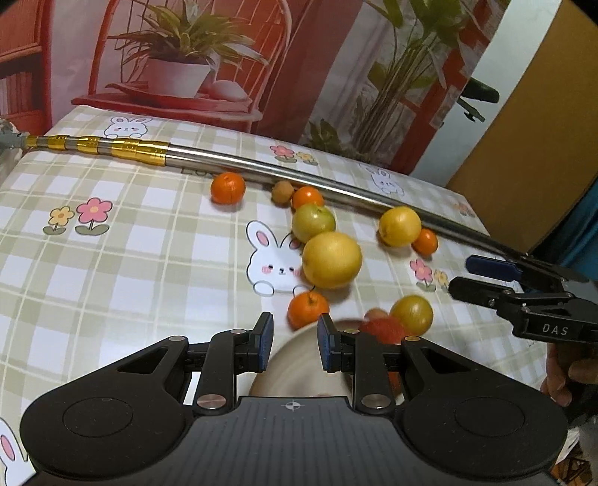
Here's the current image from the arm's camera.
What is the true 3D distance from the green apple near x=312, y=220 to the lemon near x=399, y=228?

12.8 centimeters

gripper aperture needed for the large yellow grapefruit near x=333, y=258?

5.7 centimeters

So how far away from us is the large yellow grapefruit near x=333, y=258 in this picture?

24.8 centimeters

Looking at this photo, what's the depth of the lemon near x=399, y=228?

33.8 centimeters

